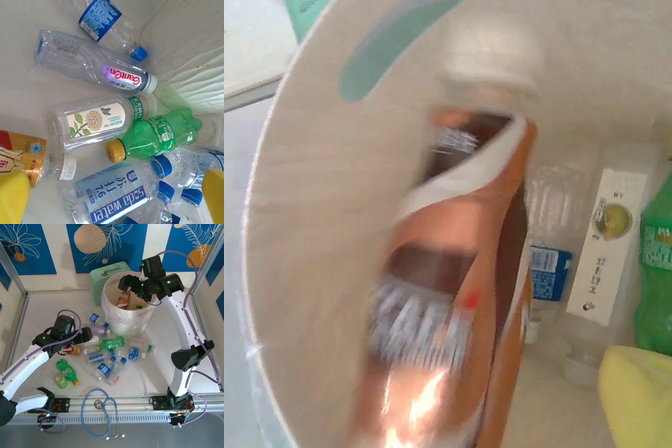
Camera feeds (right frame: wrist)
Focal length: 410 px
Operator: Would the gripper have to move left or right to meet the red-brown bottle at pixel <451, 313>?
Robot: right
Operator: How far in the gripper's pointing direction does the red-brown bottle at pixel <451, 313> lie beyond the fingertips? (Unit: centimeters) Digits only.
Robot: 3.9
